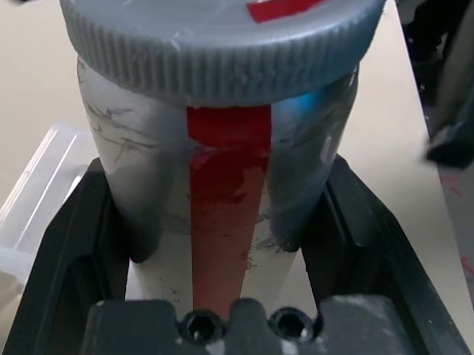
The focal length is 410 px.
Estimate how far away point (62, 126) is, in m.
0.30
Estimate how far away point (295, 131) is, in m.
0.07
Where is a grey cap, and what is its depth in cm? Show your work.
Position in the image: (197, 2)
Edge pixels: (61, 3), (383, 3)
Size in the image = 383 − 61 = 322 px
Real size ≈ 4.6 cm
Distance = focal length × real size / size in the image = 410 × 4.6 / 322 = 5.9 cm
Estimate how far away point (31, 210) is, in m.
0.24
